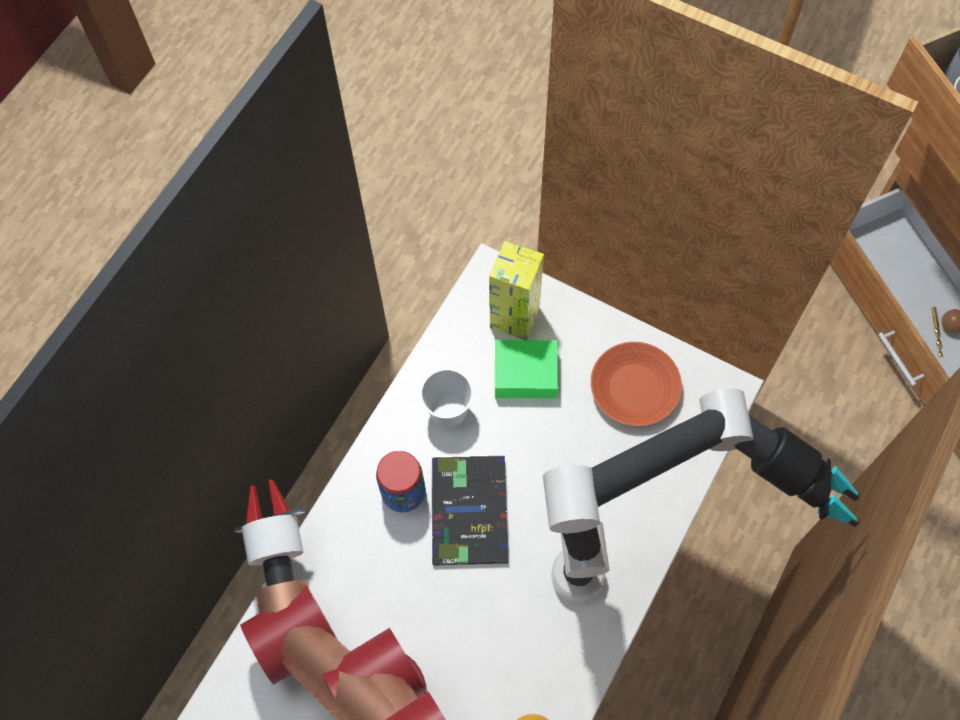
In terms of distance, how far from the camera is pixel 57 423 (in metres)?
1.564

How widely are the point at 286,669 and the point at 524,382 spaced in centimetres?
58.0

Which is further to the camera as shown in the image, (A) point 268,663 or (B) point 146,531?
(B) point 146,531

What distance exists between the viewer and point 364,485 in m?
1.881

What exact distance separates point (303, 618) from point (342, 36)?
74.13 inches

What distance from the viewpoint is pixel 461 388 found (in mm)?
1904

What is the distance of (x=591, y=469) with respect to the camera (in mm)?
1433

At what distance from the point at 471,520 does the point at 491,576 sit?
92mm

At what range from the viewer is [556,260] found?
2.543 meters

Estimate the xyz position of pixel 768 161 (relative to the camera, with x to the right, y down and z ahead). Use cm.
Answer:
(46.0, -31.6, 187.9)

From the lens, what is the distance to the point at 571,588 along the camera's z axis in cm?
177.6

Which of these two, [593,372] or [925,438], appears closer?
[925,438]

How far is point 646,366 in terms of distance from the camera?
195.1 cm

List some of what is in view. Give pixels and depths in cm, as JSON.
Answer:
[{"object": "book", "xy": [469, 510], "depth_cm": 184.8}, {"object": "box", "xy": [526, 369], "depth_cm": 191.1}]

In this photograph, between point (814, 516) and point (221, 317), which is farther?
point (814, 516)

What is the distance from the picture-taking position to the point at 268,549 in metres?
1.696

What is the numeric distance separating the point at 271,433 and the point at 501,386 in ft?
2.053

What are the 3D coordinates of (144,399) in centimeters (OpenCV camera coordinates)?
(-50.1, 5.9, 176.1)
